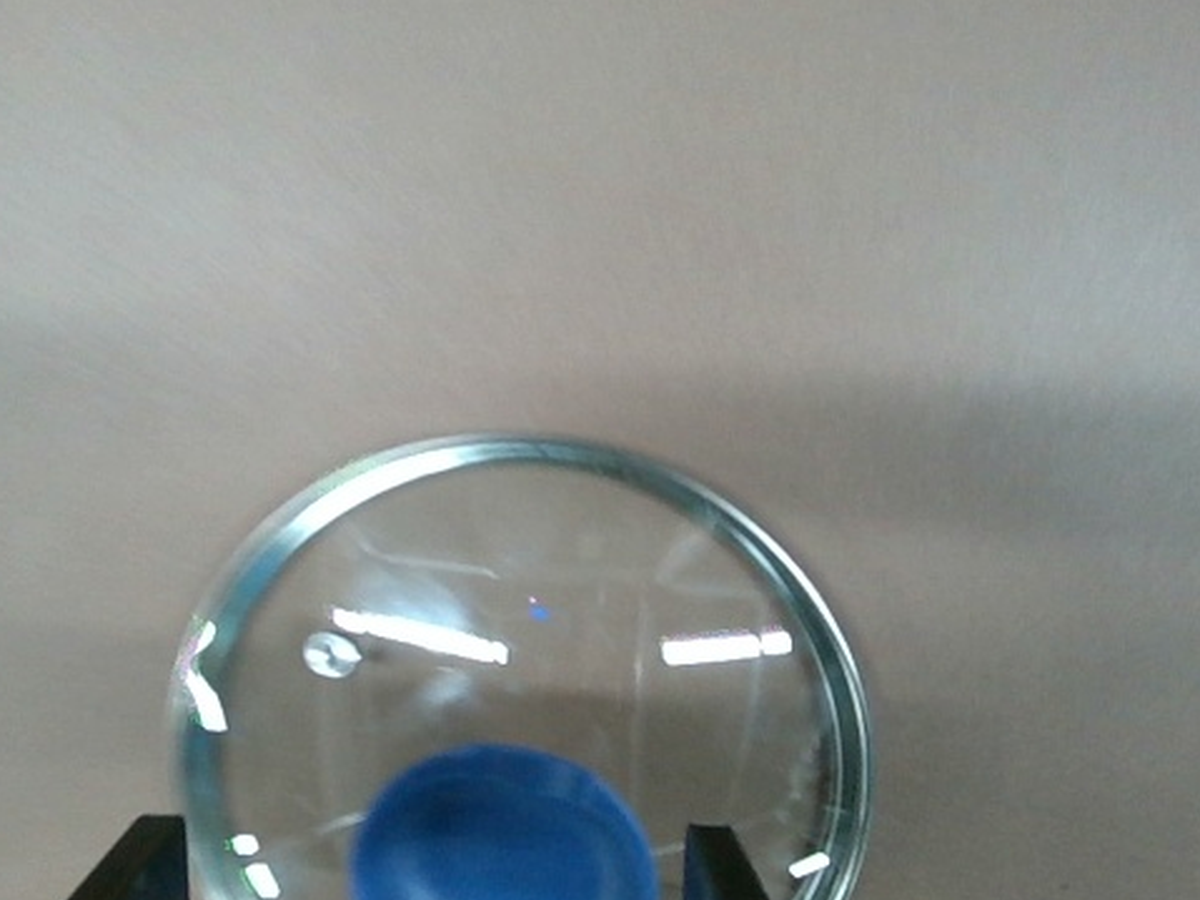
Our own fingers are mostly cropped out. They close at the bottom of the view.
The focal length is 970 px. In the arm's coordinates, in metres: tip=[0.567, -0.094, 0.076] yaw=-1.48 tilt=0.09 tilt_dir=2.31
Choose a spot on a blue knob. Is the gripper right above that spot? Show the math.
Blue knob: pixel (507, 873)
Spot straight below the gripper: (453, 821)
Gap right in the picture ≈ 0.011 m
Gap up in the picture ≈ -0.011 m
Picture right, in the arm's axes = (cos(yaw), sin(yaw)) = (cos(-1.48), sin(-1.48)) = (0.091, -0.996)
Picture up, in the arm's axes = (-sin(yaw), cos(yaw)) = (0.996, 0.091)
Move = gap right × picture right + gap up × picture up = 0.011 × (0.091, -0.996) + (-0.011) × (0.996, 0.091) = (-0.010, -0.012) m
New position = tip + move = (0.567, -0.094) + (-0.010, -0.012) = (0.557, -0.106) m
Distance to move = √((-0.010)² + (-0.012)²) = 0.016 m
Lined up (within 0.02 m)? 0.016 < 0.02, so yes
